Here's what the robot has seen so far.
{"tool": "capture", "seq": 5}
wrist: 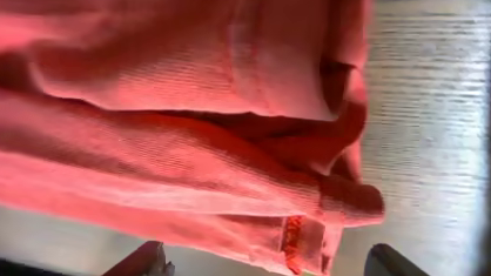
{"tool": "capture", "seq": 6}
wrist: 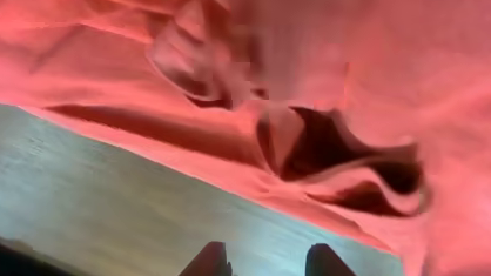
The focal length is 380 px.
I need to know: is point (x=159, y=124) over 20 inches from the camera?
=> No
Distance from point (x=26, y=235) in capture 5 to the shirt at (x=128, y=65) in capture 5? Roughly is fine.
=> About 13 inches apart.
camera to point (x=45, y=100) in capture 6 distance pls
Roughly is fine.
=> Estimated at 6 inches.
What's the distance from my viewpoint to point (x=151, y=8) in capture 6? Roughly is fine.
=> It's roughly 4 inches from the lens.
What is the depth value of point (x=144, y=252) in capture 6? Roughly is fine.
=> It's 11 inches away.
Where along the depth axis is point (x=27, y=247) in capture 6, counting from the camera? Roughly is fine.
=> 12 inches or so.
